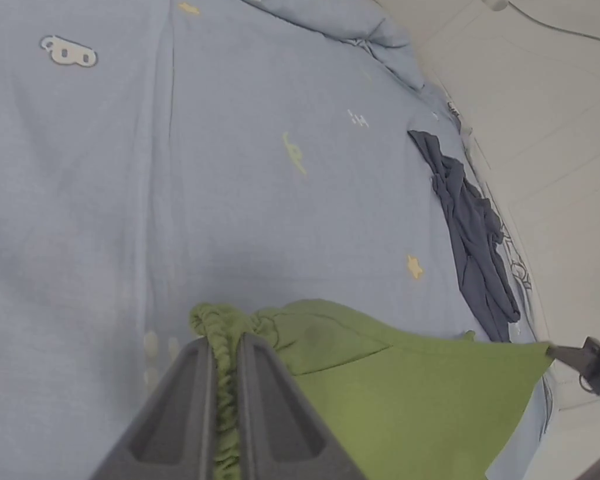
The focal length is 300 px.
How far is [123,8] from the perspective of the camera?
224mm

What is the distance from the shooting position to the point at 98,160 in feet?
0.560

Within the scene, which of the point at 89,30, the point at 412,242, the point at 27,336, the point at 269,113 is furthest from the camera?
the point at 412,242

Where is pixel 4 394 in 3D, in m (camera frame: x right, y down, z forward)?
(-0.139, 0.087, 0.100)

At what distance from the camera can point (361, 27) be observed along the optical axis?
0.615 meters

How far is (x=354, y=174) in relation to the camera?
38.9 cm

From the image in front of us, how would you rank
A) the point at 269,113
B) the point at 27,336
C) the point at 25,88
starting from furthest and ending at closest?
the point at 269,113 → the point at 25,88 → the point at 27,336

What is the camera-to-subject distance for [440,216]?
0.545 meters

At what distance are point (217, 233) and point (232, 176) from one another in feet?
0.190

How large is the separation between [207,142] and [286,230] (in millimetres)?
104

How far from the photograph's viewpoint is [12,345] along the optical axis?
0.109 meters

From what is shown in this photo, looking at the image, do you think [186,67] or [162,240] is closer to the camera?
[162,240]

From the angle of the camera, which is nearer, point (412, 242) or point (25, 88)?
point (25, 88)

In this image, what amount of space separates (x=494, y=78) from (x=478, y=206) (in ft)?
1.888

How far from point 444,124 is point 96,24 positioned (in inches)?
38.26

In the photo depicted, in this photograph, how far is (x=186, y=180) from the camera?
0.712ft

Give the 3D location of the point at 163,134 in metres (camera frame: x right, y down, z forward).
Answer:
(-0.107, -0.084, 0.215)

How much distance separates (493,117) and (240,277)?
3.546ft

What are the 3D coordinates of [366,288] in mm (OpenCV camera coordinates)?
(69, 50, 320)

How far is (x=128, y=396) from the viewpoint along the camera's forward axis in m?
0.144

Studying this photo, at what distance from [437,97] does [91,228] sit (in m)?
1.119

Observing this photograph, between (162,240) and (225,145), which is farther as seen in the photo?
(225,145)

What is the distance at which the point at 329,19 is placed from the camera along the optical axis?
1.738 feet
